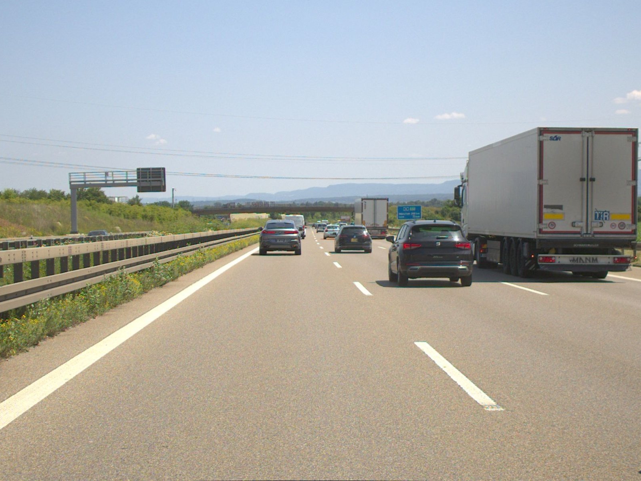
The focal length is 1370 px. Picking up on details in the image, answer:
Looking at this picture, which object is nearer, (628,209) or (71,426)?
(71,426)

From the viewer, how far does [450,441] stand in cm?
970

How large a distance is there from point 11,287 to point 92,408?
17.5ft

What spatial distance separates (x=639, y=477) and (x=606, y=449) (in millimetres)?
989

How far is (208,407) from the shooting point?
11.4 meters

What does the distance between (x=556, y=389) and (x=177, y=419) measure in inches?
152

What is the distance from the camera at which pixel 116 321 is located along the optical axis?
69.4 ft

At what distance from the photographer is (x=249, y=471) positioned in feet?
27.7

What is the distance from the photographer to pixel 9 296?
16056mm

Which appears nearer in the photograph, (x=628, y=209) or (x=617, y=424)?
(x=617, y=424)

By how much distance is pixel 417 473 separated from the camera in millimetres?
8463

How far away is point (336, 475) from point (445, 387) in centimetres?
456

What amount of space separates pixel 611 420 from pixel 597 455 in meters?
1.70

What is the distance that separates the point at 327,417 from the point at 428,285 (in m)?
20.3

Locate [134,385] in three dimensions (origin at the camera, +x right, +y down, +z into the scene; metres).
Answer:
(-1.75, 1.36, 12.93)

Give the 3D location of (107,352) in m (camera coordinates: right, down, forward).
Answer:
(-2.50, 1.31, 16.06)

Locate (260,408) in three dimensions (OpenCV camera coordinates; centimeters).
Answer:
(-49, 138, 1134)

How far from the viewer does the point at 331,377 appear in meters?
13.6

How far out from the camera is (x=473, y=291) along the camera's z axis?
30.1 metres

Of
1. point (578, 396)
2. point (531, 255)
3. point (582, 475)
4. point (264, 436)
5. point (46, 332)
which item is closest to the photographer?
point (582, 475)

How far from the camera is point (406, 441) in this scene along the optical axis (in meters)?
9.67

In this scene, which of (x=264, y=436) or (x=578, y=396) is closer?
(x=264, y=436)

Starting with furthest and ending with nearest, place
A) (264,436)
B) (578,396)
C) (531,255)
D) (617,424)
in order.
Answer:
(531,255)
(578,396)
(617,424)
(264,436)
